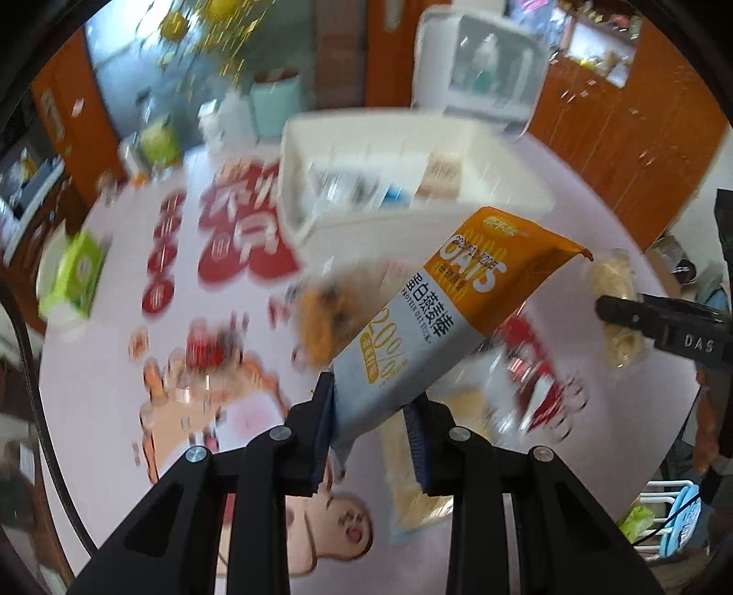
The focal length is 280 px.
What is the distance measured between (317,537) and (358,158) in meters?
0.50

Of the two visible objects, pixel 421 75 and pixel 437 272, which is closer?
pixel 437 272

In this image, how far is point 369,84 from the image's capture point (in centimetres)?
49.8

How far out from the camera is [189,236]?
13.06 inches

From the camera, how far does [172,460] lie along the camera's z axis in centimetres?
19.5

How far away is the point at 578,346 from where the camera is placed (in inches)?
10.51

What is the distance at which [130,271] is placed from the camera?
0.30 metres

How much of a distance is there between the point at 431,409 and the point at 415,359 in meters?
0.02

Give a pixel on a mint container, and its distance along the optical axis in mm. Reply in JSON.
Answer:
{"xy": [274, 105], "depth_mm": 393}

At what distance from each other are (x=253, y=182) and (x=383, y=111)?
0.23 meters

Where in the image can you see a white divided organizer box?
(320, 214)

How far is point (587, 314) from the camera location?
0.29m

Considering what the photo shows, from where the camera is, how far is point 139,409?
21.5 centimetres

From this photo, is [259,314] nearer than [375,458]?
No

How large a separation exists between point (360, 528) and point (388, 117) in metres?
0.51

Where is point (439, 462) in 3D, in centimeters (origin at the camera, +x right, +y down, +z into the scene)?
(2.1, 4.2, 6.8)

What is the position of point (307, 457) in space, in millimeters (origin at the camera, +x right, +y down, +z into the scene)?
(-16, 41, 69)

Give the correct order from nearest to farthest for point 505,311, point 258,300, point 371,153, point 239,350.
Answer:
point 505,311 < point 239,350 < point 258,300 < point 371,153

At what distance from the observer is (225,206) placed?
36.2 cm

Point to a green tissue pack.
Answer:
(73,279)
